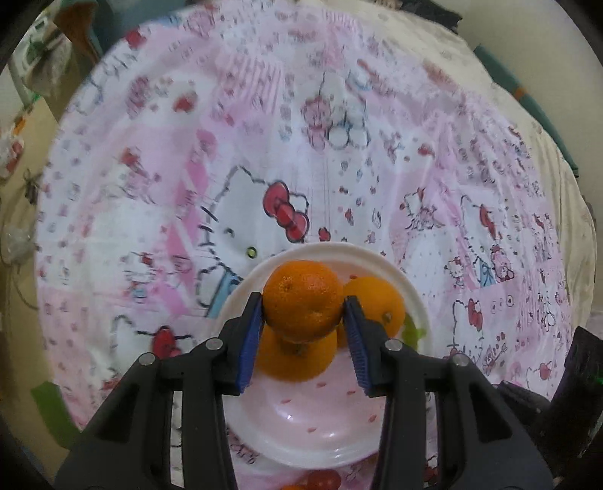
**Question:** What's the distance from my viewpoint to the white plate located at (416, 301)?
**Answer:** around 0.200 meters

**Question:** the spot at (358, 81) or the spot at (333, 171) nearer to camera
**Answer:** the spot at (333, 171)

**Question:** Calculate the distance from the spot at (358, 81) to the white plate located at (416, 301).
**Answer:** around 0.340 meters

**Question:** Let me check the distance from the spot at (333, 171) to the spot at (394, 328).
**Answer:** around 0.161 meters

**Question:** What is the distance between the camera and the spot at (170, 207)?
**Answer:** around 0.169 meters

